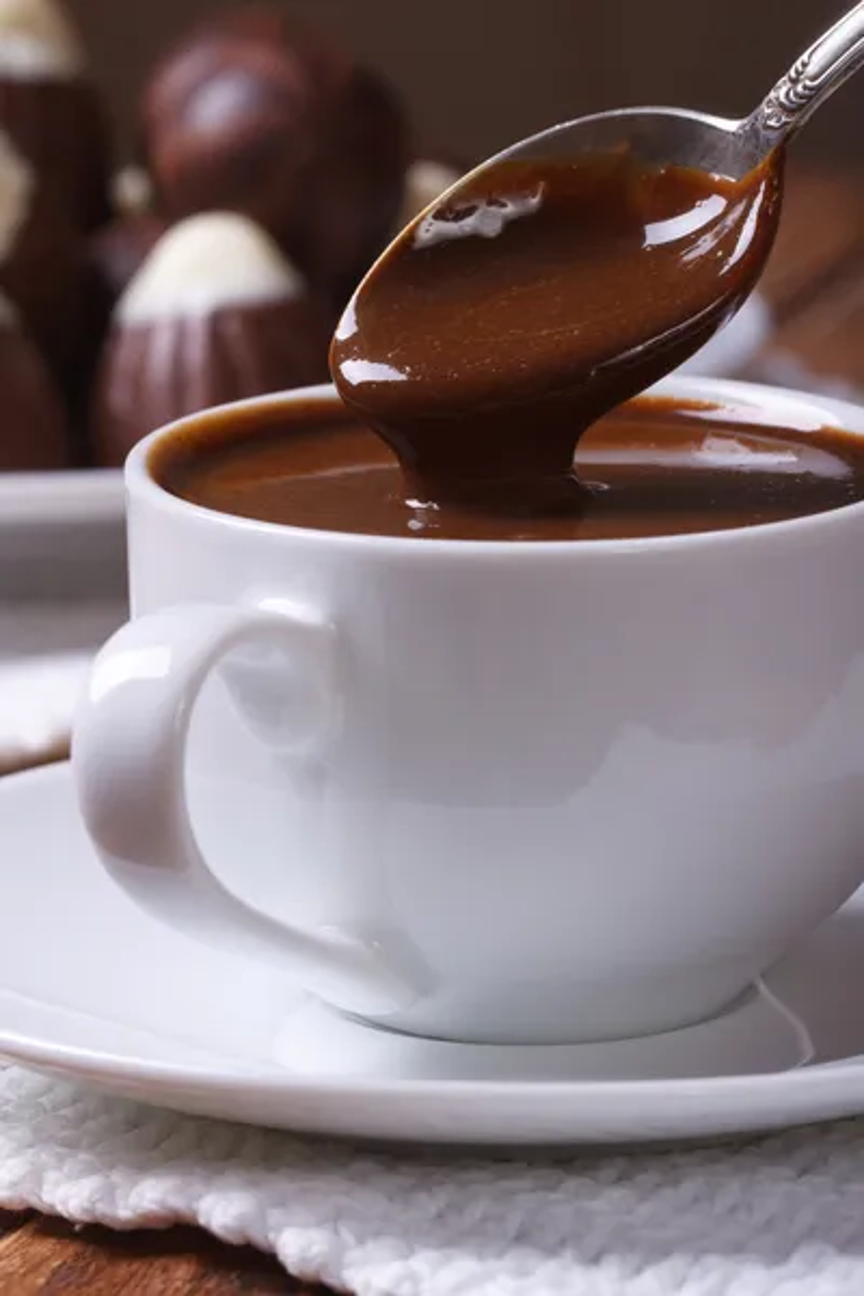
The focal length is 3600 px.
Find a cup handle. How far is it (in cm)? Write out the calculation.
Pixel: (158, 808)
Edges: (132, 623), (340, 1007)
Apparent size = sqrt((340 - 132)^2 + (1007 - 623)^2) = 437 px
Actual size ≈ 4.1 cm
Distance from the camera = focal length * actual size / apparent size = 3600 * 4.1 / 437 = 33.8 cm
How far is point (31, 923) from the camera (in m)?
0.379
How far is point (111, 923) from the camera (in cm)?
38.1
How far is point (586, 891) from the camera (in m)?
0.346
